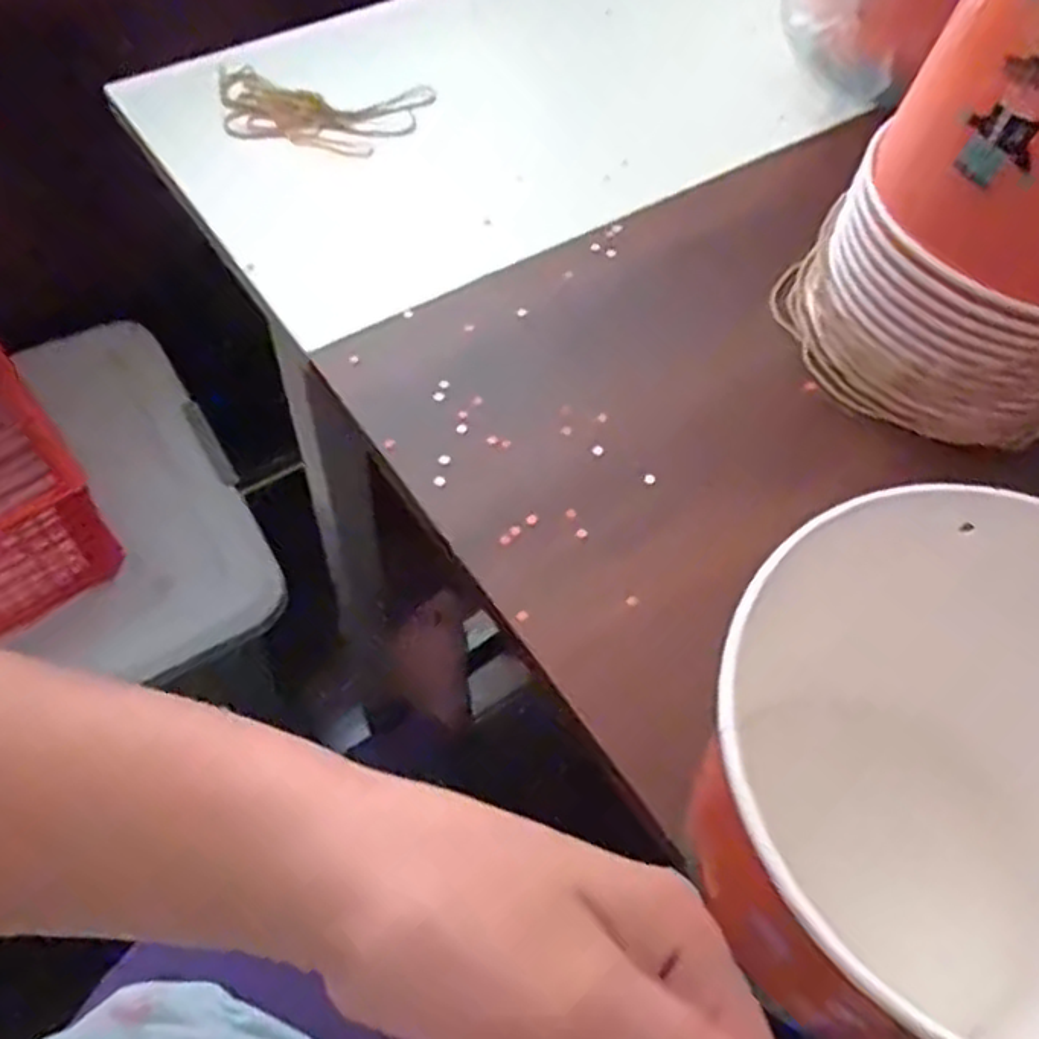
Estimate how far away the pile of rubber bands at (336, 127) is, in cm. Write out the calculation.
Opposite edges: (218, 79), (434, 102)
Physical span ≈ 14.1 cm
Span in the image = √((434 - 218)² + (102 - 79)²) = 217 px
Focal length ≈ 920 px
Distance from the camera = focal length · physical span / span in the image = 920 · 14.1 / 217 = 59.8 cm
